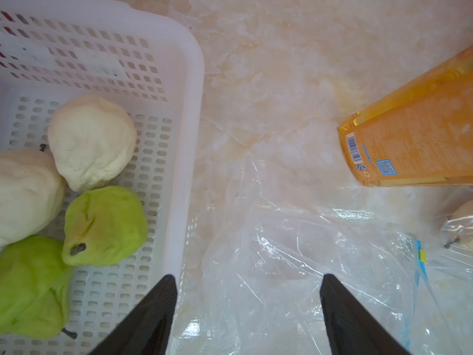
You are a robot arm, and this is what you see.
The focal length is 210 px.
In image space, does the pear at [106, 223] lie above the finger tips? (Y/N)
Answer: Y
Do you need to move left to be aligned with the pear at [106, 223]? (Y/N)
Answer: Y
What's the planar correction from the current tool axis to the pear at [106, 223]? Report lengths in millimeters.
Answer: left by 123 mm, then down by 31 mm
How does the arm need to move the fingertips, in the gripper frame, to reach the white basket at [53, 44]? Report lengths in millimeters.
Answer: left by 174 mm, then up by 96 mm, then forward by 146 mm
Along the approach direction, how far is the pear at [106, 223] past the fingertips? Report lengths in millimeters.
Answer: 74 mm
